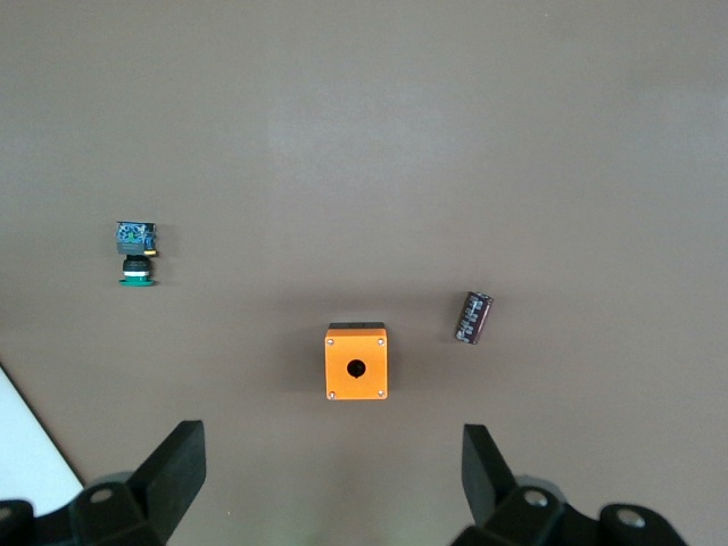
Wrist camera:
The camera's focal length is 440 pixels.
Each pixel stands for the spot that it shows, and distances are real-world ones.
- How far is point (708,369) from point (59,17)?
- 915 mm
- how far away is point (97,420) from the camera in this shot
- 592 mm
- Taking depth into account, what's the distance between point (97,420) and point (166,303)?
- 196 mm
